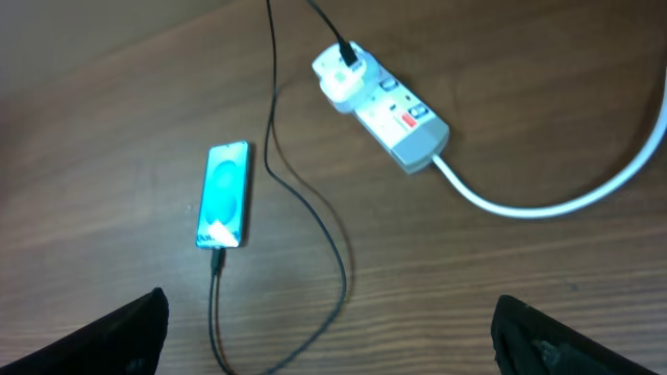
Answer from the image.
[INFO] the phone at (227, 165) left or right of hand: Left
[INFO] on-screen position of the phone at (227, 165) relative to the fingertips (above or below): Above
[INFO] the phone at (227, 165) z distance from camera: 46.4 centimeters
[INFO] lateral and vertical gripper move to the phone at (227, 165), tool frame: 14.3 centimeters to the left, 9.5 centimeters down
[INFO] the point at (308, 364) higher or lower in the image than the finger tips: Lower
